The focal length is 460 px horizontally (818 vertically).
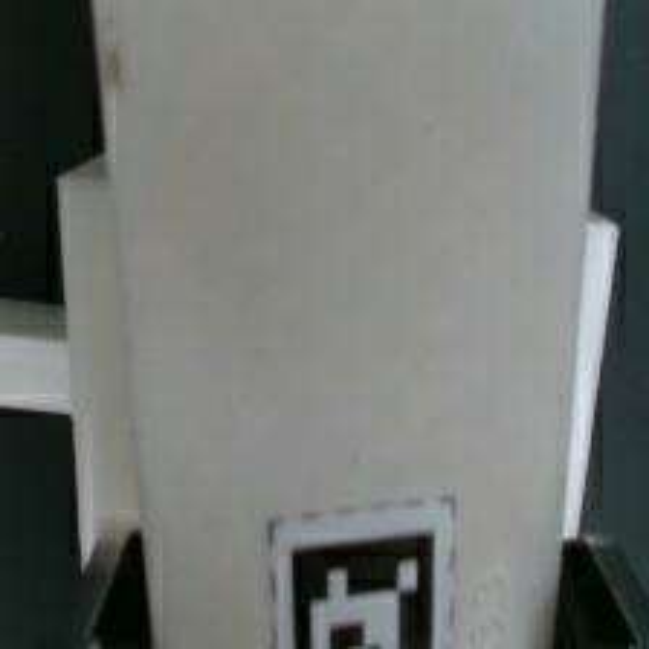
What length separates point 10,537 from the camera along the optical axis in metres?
0.252

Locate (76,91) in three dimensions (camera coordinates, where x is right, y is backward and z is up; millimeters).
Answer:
(-119, -216, 60)

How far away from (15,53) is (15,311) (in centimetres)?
6.9

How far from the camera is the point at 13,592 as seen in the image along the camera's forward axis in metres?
0.258

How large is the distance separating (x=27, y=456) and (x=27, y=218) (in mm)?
72

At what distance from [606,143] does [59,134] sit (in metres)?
0.268

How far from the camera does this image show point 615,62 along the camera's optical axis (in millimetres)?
223

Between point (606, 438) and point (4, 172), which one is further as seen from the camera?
point (606, 438)

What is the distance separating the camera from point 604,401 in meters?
0.256

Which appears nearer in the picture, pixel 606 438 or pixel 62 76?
pixel 62 76

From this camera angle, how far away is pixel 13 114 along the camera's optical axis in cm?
21.7

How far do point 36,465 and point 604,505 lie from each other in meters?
0.317

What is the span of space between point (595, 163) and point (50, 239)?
27.2 centimetres

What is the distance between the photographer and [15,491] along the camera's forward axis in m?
0.247

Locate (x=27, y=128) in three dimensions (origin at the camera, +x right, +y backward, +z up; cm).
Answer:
(-14.4, -21.9, 5.1)

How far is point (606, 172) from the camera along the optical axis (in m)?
0.233

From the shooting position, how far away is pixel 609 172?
0.764 feet

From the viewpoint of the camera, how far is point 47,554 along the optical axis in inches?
9.99

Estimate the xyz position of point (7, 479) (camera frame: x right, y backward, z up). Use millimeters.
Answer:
(-172, -245, -48)

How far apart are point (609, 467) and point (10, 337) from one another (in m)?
0.315
